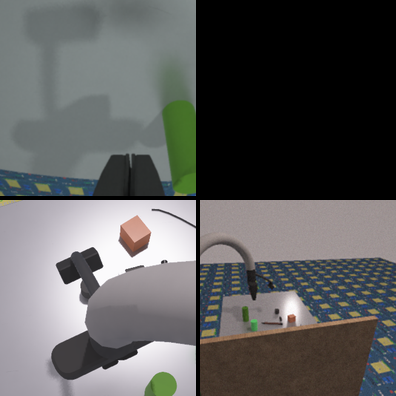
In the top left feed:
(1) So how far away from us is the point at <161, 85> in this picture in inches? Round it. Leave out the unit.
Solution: 8
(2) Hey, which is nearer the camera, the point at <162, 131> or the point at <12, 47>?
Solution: point at <12, 47>
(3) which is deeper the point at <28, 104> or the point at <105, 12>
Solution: point at <28, 104>
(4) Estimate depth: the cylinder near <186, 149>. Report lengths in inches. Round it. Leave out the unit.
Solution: 6
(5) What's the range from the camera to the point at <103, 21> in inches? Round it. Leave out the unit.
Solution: 7
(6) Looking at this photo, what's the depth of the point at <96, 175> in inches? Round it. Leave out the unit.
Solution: 12
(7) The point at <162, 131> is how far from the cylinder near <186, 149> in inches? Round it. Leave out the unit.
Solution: 3
